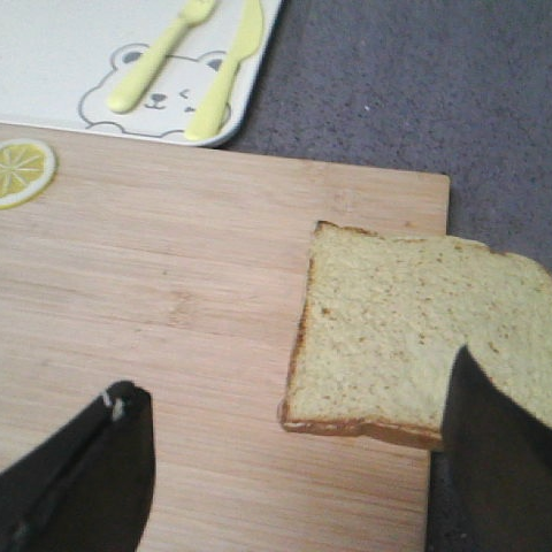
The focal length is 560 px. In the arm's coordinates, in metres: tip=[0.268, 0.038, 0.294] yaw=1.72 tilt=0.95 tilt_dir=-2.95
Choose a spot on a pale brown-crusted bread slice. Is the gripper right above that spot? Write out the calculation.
Pale brown-crusted bread slice: at (431, 338)
Spot straight below the gripper: (323, 542)
Offset right in the image ~ 0.059 m
Offset up in the image ~ 0.089 m
Image right, in the arm's axes = (cos(yaw), sin(yaw)) = (cos(1.72), sin(1.72)) = (-0.149, 0.989)
Image up, in the arm's axes = (-sin(yaw), cos(yaw)) = (-0.989, -0.149)
Move = offset right * image right + offset up * image up = 0.059 * (-0.149, 0.989) + 0.089 * (-0.989, -0.149) = (-0.097, 0.045) m
New position = tip + move = (0.268, 0.038) + (-0.097, 0.045) = (0.171, 0.083) m
Length of the move = sqrt((-0.097)**2 + 0.045**2) = 0.107 m
Lined up (within 0.02 m)? 0.107 >= 0.02, so no
